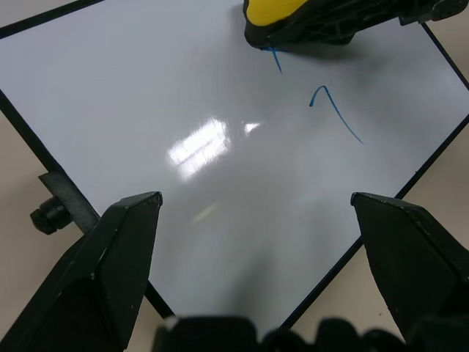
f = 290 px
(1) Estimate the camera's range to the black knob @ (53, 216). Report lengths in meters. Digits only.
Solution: 0.11
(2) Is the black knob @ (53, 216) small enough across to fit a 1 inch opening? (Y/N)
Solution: Y
